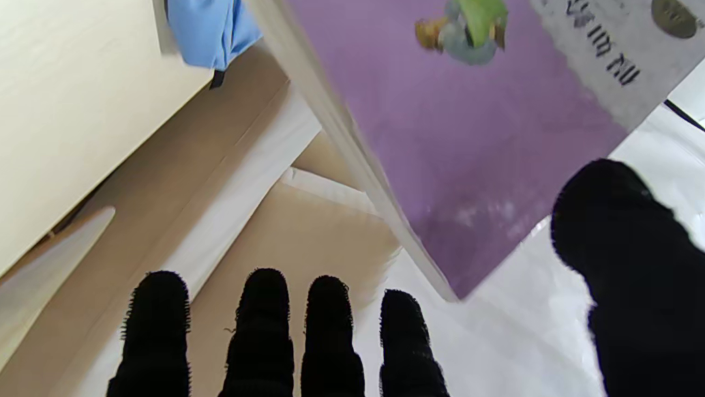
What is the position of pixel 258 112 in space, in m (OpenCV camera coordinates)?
(-0.139, -0.127, 0.556)

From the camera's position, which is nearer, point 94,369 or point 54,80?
point 54,80

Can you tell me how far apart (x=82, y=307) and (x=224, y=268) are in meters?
0.156

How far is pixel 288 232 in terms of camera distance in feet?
1.704

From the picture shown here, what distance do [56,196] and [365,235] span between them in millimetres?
373

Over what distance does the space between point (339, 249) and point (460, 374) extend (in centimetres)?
24.3

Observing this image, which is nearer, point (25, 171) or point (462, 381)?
point (25, 171)

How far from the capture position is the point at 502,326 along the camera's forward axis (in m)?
0.556

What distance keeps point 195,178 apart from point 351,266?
0.792 ft

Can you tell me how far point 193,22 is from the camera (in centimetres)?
34.9

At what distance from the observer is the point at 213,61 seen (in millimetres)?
405

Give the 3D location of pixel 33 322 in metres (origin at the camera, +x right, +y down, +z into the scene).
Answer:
(-0.339, 0.133, 0.391)

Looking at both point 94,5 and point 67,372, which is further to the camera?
point 67,372

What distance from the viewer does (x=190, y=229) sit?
464mm

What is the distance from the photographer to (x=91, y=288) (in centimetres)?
42.0

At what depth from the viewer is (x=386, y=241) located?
56.6cm

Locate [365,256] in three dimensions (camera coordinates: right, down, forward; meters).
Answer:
(0.019, 0.084, 0.543)

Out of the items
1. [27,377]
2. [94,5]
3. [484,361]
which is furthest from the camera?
[484,361]

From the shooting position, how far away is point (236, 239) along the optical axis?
1.635 feet

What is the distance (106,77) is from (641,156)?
44.51 inches

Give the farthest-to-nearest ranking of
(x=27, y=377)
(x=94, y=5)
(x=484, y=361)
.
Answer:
1. (x=484, y=361)
2. (x=27, y=377)
3. (x=94, y=5)

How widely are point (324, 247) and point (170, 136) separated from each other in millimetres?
258

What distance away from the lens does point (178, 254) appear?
1.479 ft
